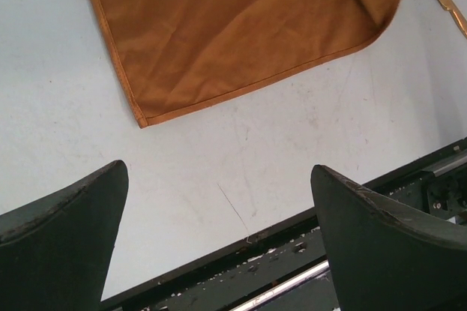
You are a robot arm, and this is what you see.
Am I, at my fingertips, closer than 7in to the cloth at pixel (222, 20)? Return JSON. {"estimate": false}
